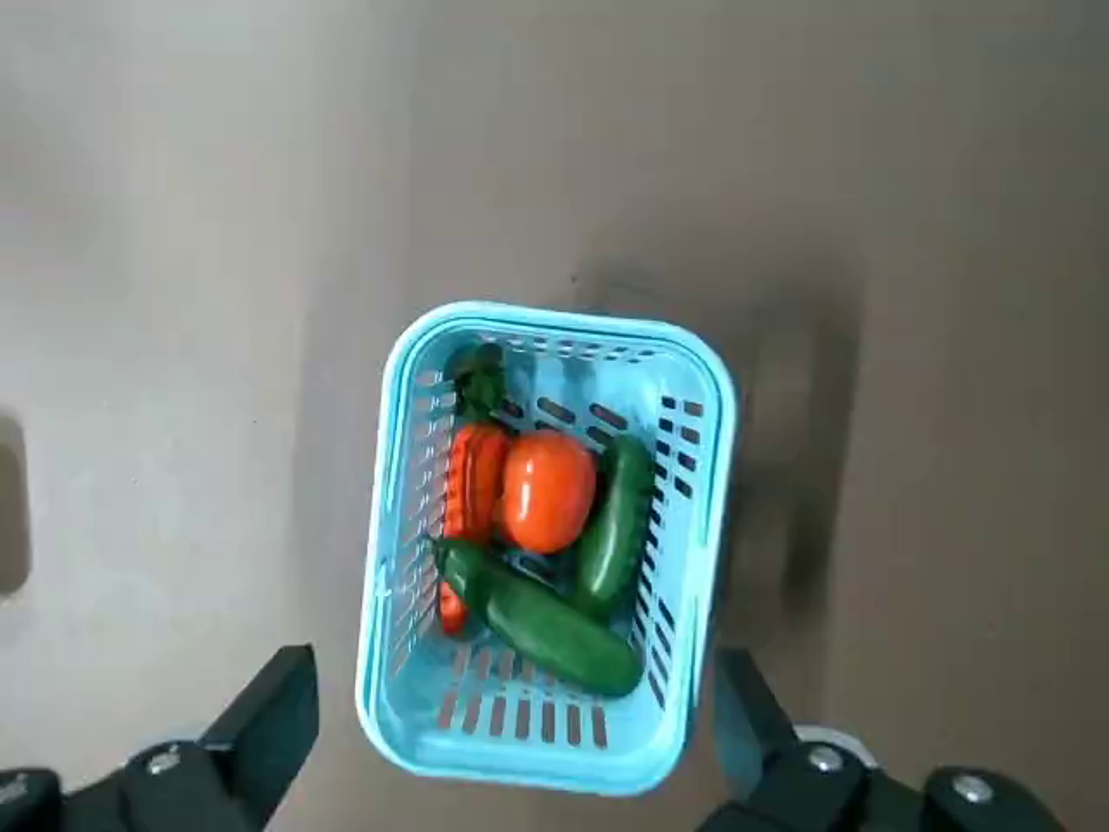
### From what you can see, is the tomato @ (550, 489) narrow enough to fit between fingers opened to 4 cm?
No

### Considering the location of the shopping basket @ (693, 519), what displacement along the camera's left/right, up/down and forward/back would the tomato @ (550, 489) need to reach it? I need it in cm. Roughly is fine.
right 9; down 1; back 6

